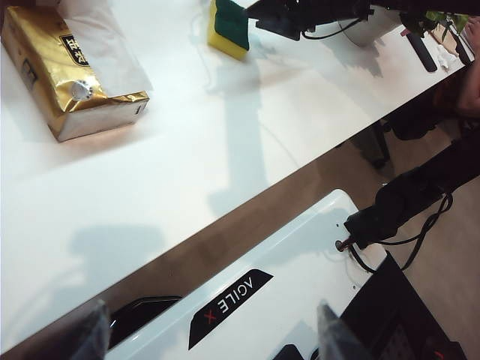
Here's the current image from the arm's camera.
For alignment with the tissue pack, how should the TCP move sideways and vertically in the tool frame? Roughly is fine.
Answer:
Left 20 cm, then up 3 cm.
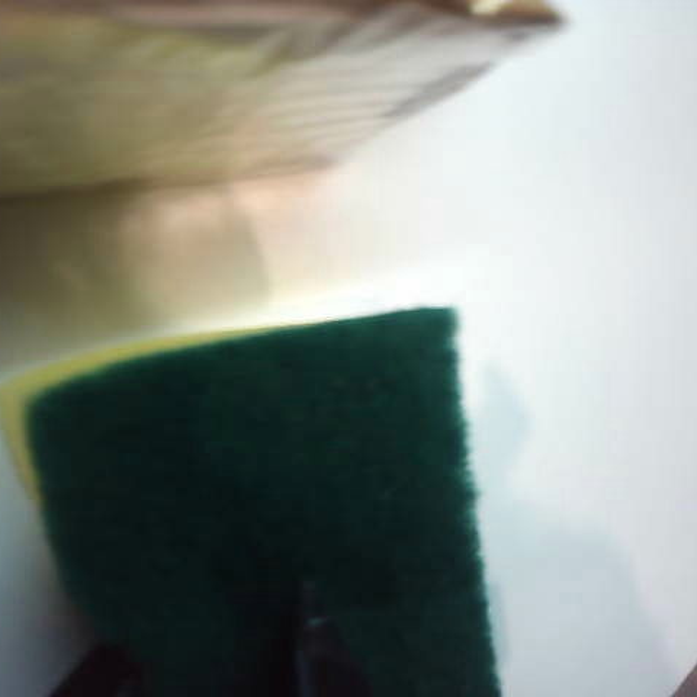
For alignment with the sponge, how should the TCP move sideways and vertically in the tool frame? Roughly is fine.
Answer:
Left 0 cm, then up 2 cm.
